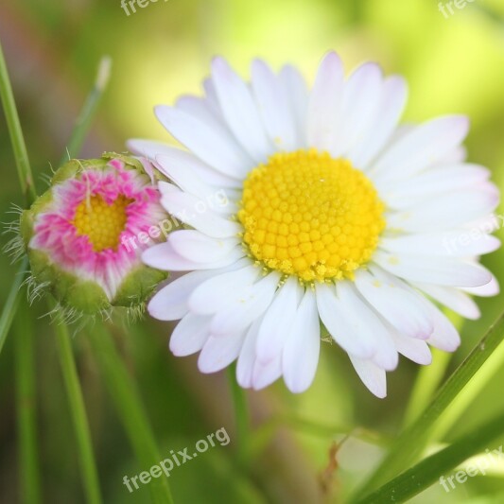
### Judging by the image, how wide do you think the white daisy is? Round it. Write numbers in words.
Two centimetres.

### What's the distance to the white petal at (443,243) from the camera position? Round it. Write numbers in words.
Seven centimetres.

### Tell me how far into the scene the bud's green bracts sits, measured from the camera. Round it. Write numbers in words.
Six centimetres.

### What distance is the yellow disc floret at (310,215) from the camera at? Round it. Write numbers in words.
Seven centimetres.

